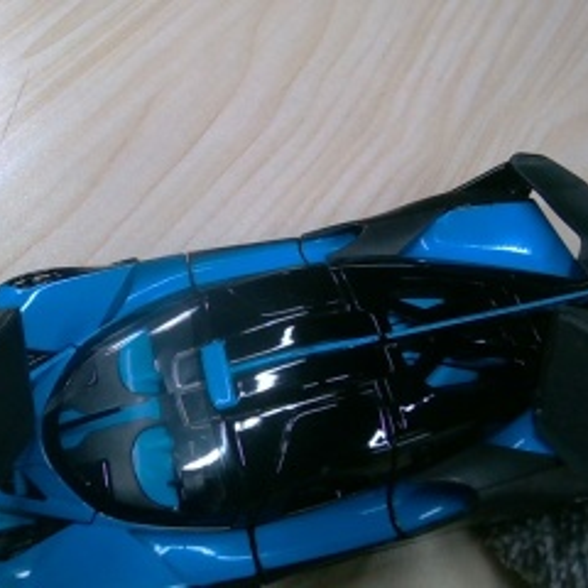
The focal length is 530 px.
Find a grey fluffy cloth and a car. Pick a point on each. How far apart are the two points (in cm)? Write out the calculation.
Grey fluffy cloth: at (567, 547), depth ~ 9.2 cm
Car: at (285, 380), depth ~ 8.8 cm
Gap in the image plane ~ 5.8 cm
Depth gap = 9.2 - 8.8 = 0.4 cm
Distance = sqrt(gap in the image plane**2 + depth gap**2) = sqrt(5.8**2 + 0.4**2) = 5.8 cm
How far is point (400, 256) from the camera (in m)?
0.110
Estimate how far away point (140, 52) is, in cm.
17.8
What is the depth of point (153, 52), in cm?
17.8
